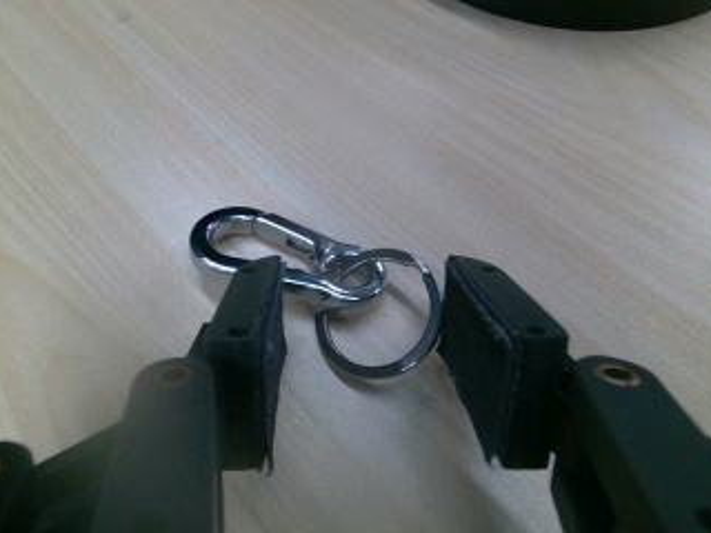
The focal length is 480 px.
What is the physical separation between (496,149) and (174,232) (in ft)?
0.310

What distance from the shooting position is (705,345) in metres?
0.119

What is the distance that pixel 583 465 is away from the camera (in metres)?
0.067

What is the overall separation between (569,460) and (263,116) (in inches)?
4.79

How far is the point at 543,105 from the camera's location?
0.153 metres

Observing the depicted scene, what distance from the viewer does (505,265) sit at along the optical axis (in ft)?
0.415

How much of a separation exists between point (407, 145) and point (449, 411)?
7.7 cm

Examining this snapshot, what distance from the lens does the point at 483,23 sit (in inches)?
6.70

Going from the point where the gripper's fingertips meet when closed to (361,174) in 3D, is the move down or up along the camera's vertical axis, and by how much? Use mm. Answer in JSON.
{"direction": "up", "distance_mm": 33}

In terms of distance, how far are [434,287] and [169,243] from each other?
69 millimetres

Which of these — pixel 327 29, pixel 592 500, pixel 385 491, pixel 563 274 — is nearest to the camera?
pixel 592 500

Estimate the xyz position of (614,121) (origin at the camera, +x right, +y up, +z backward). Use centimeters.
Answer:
(7.8, 4.4, -15.1)

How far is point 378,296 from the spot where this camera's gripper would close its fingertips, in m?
0.009

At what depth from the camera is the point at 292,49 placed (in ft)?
0.530

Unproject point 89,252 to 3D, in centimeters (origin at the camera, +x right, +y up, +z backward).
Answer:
(-7.0, 0.4, -12.3)

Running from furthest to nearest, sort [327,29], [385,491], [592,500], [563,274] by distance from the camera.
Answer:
1. [327,29]
2. [563,274]
3. [385,491]
4. [592,500]

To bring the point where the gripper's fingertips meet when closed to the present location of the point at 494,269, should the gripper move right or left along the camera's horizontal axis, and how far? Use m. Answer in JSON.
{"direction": "right", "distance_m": 0.025}

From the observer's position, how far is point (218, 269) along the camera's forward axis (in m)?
0.116

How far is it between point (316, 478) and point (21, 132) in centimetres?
13.4

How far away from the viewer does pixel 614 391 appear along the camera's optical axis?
0.214ft

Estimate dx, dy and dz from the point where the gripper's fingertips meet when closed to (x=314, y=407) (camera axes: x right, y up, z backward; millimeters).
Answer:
(-10, -25, 4)

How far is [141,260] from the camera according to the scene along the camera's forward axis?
0.122 m

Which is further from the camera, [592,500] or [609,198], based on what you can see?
[609,198]

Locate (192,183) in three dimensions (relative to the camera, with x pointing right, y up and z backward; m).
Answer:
(-0.047, 0.024, -0.134)

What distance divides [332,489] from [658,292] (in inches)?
3.65

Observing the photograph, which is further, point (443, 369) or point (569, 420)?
point (443, 369)

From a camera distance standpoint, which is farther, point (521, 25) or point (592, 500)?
point (521, 25)
